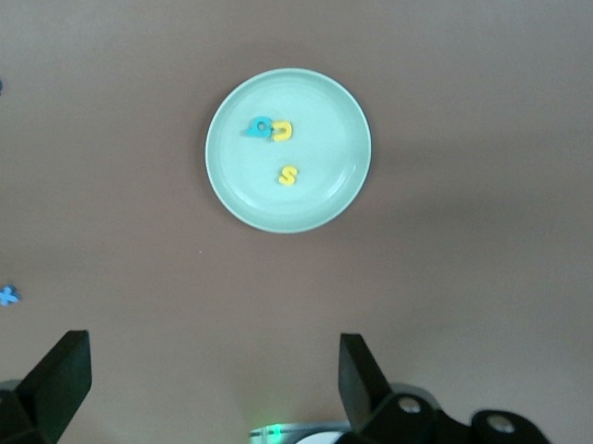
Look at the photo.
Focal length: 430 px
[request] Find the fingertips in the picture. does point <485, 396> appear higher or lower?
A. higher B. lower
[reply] B
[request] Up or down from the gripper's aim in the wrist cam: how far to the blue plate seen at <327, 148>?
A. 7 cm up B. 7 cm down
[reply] A
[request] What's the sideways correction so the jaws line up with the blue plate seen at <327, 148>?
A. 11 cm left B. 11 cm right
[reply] B
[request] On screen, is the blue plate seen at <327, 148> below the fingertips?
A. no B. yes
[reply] A
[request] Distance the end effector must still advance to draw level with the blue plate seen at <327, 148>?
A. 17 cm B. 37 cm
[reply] B
